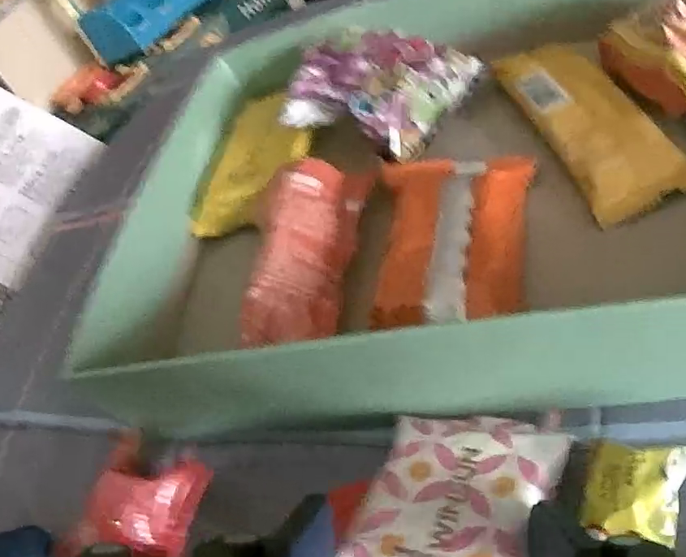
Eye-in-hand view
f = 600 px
Find the depth of the yellow packet at pixel <636, 493>. (Unit: centimetres) Answer in JSON.

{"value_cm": 14.4}

Find the depth of the green tray at pixel <487, 350>. (Unit: centimetres) Answer in JSON.

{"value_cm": 16.7}

Find the depth of the point at <293, 376>. (Unit: centimetres) Answer in JSON.

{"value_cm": 19.8}

